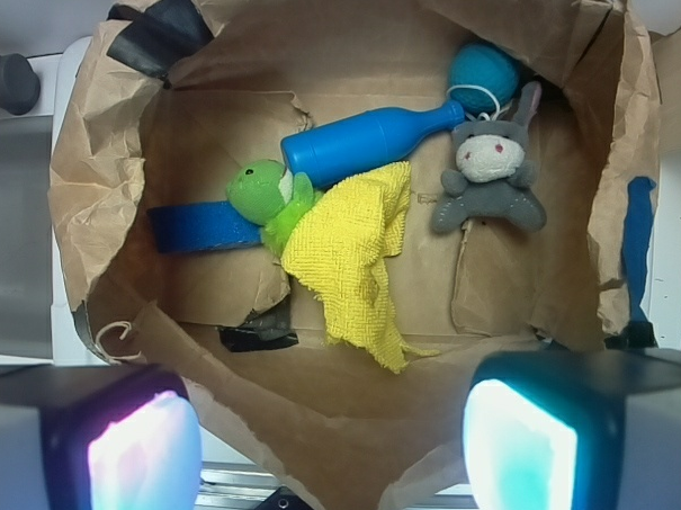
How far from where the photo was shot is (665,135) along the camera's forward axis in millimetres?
231

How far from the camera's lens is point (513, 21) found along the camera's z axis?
0.551 feet

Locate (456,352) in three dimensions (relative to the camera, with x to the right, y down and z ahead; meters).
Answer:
(0.073, 0.061, 0.234)

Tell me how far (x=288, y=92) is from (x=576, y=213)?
0.189 m

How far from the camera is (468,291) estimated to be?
0.234m

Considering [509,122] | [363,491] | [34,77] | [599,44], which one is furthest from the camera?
[34,77]

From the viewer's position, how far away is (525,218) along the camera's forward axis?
0.661 ft

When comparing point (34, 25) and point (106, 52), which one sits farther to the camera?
point (34, 25)

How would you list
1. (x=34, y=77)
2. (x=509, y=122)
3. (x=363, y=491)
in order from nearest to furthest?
(x=363, y=491) → (x=509, y=122) → (x=34, y=77)

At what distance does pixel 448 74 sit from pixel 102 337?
0.772 ft

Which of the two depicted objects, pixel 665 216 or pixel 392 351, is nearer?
pixel 392 351

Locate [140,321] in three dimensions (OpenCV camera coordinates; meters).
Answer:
(-0.088, 0.029, 0.156)

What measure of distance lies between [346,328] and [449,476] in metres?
0.075

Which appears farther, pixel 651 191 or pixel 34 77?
pixel 34 77

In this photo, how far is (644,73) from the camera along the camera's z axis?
0.129 metres

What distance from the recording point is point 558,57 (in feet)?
0.562

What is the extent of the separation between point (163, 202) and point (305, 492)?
192 mm

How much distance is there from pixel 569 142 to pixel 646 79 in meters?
0.099

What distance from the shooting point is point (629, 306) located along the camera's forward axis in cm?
12.6

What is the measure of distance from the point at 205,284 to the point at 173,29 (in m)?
0.146

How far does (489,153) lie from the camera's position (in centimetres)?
18.7

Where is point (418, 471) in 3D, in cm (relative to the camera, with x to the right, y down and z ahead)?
(2.6, 7.2, 12.3)

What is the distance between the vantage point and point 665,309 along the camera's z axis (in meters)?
0.254
